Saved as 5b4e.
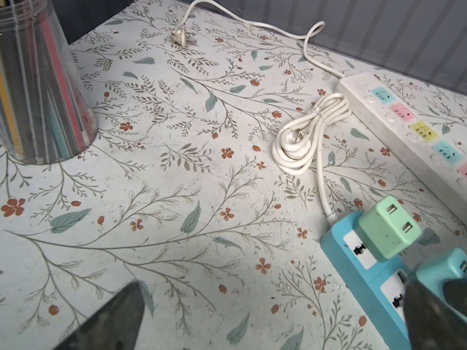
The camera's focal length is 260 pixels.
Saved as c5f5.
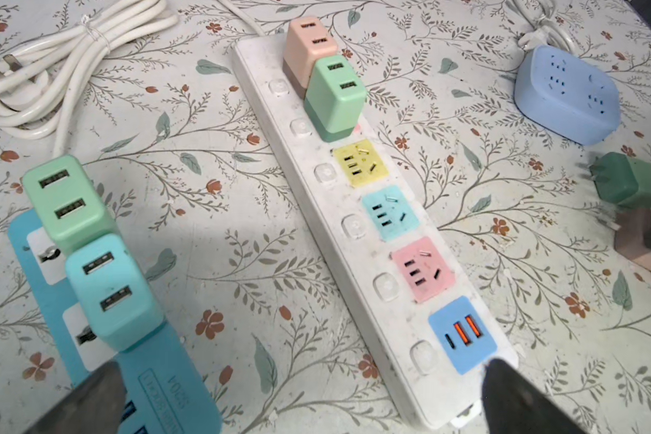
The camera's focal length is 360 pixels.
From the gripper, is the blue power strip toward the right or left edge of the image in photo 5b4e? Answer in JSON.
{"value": "right"}
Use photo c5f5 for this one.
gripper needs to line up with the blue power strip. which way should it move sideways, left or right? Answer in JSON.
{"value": "left"}
